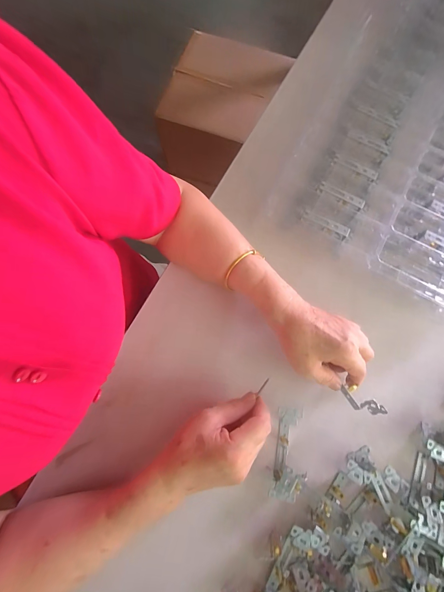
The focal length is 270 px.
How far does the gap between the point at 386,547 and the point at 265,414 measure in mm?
212

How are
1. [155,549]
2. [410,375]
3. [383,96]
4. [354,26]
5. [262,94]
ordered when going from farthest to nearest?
1. [262,94]
2. [354,26]
3. [383,96]
4. [410,375]
5. [155,549]

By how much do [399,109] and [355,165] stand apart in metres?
0.146

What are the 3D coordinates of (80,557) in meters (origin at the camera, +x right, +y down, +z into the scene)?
(-0.143, 0.266, 0.275)

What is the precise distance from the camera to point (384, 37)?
483mm

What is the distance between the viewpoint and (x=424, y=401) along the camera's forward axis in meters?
0.380

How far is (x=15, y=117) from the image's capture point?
0.172 metres

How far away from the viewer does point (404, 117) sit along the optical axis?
0.436 metres

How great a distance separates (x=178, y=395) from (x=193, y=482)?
103 millimetres

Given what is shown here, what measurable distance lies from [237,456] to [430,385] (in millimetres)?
303

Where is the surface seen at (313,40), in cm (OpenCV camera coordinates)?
(17.6, -48.8, 51.8)

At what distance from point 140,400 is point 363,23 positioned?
71.7 centimetres

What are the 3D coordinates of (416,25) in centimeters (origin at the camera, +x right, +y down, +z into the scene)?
(33.4, -46.3, 46.4)

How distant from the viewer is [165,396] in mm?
363

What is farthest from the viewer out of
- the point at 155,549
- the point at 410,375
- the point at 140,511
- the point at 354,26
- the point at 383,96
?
the point at 354,26

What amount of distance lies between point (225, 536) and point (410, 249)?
467mm

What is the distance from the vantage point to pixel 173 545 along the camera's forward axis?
343 millimetres

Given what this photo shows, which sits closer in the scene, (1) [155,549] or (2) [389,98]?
(1) [155,549]

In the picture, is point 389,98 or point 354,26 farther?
point 354,26

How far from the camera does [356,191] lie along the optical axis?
16.31 inches

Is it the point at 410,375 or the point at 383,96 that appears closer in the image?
the point at 410,375

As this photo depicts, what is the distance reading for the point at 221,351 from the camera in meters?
0.394

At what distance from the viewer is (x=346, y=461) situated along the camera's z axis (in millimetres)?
353
